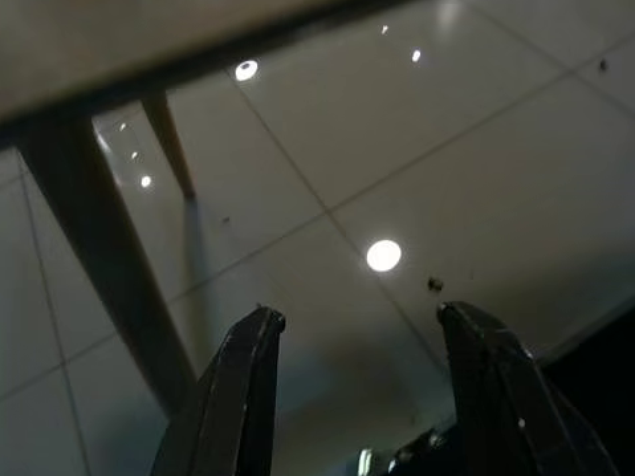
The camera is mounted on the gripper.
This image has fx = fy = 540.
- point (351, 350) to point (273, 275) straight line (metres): 0.210
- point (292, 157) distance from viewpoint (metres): 1.139
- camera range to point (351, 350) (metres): 0.887
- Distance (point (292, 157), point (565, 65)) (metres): 0.608
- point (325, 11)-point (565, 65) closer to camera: point (325, 11)
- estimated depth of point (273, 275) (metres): 0.998
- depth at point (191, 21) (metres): 0.191
